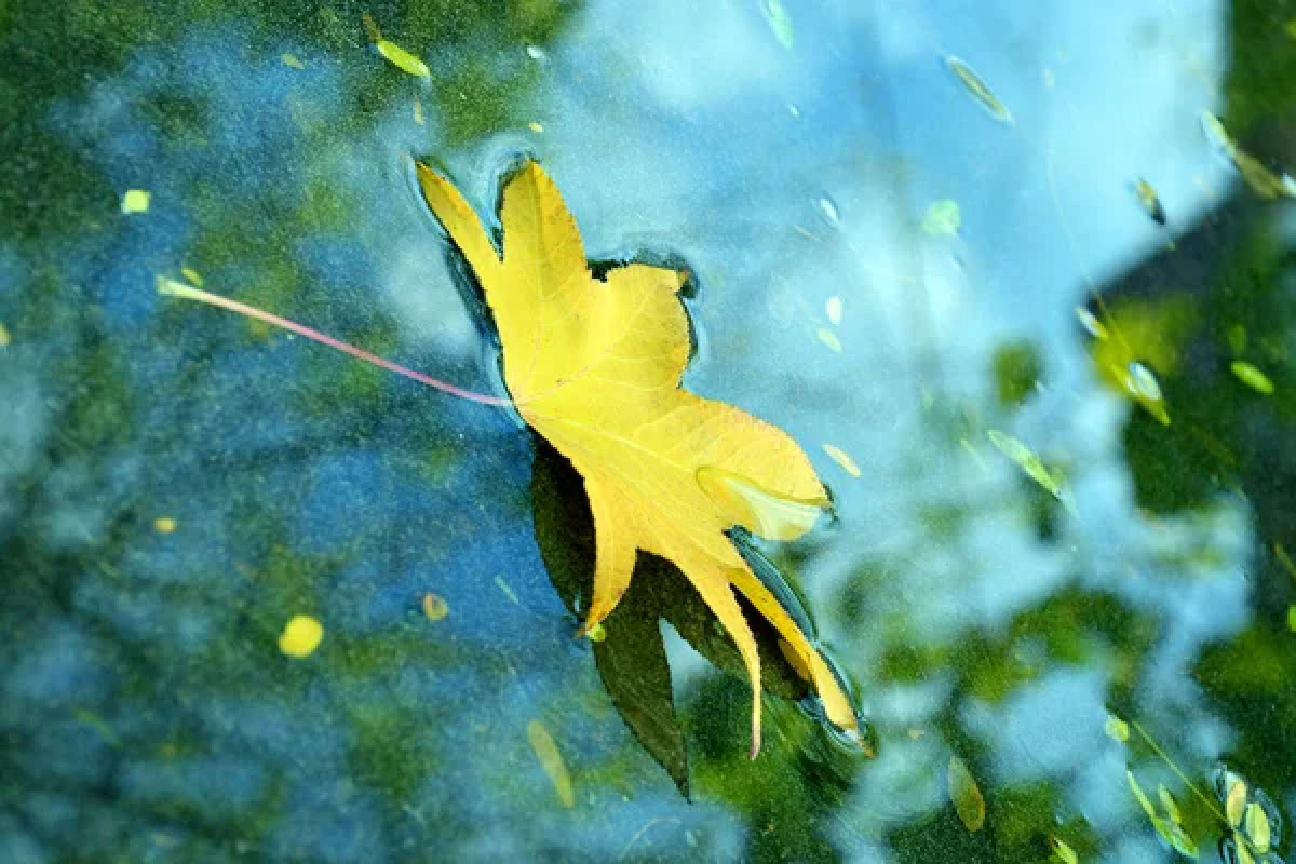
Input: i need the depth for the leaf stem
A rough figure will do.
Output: 337 mm.
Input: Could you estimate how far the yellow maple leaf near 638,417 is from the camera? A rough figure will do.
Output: 340 mm.
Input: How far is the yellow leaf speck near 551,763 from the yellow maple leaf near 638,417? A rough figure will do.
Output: 61 mm.
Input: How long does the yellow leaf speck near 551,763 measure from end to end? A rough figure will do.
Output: 16 mm.
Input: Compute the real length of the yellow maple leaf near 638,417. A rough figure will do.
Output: 123 mm.
